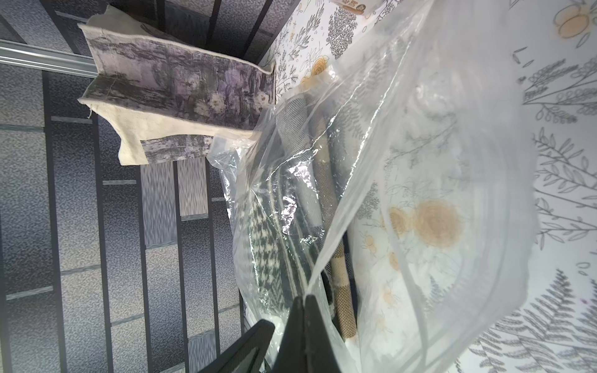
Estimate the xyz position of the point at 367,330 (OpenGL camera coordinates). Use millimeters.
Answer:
(81, -165, -259)

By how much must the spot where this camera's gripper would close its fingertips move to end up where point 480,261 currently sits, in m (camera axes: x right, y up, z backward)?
(0.139, -0.003, -0.067)

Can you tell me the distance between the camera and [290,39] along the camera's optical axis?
1.250 feet

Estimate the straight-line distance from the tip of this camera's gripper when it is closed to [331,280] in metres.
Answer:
0.165

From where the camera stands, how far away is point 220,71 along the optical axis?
405 millimetres

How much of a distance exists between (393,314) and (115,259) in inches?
27.19

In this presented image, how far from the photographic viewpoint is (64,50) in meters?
0.495

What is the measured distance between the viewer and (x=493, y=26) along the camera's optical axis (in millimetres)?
149

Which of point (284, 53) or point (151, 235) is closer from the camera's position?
point (284, 53)

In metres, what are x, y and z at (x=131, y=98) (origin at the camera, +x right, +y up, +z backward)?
(-0.288, 0.142, -0.353)

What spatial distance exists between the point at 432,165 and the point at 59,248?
2.605 feet

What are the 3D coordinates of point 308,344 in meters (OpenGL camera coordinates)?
(0.002, -0.048, -0.069)

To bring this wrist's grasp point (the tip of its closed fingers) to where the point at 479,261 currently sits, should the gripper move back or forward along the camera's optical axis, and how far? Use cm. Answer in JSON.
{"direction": "forward", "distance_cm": 6.8}

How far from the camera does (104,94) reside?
332 mm

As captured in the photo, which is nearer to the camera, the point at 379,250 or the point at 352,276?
the point at 379,250

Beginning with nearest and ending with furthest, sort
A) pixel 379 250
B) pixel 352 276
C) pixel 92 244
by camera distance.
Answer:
1. pixel 379 250
2. pixel 352 276
3. pixel 92 244

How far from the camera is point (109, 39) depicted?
33.0 centimetres

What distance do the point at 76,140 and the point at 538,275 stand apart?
2.762 ft

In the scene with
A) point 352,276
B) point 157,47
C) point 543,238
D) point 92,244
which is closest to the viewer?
point 543,238

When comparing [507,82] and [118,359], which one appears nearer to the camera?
[507,82]

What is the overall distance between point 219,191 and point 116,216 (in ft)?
0.890

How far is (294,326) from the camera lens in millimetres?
76

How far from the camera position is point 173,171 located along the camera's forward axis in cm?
63.9

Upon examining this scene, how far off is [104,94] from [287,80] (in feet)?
0.984

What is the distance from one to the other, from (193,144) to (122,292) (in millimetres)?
439

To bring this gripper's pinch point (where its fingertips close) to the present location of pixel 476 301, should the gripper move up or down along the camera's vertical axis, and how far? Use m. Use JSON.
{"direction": "down", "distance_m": 0.034}

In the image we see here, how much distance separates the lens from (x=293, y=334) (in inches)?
2.85
